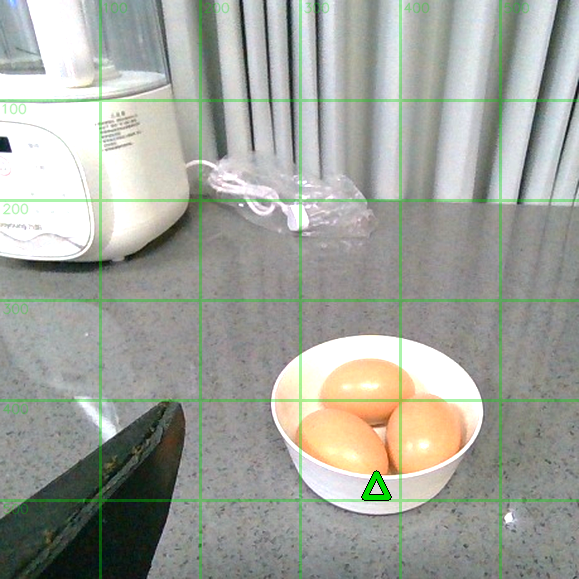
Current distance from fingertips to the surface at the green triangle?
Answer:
The fingertips are 164 millimeters from the surface at the green triangle.
